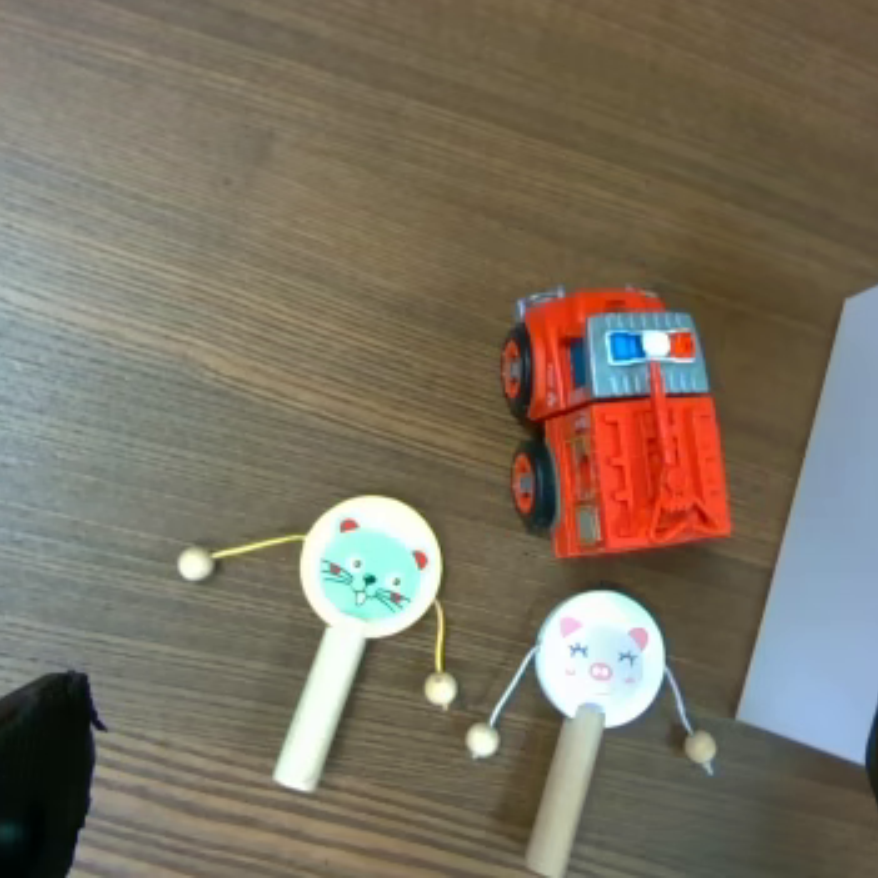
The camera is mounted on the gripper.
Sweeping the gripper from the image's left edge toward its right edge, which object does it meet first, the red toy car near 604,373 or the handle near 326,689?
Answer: The handle
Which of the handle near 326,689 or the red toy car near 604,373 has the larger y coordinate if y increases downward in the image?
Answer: The handle
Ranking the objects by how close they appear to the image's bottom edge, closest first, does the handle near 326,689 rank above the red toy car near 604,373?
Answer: Yes
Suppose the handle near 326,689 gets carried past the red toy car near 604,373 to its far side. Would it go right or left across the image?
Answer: Right
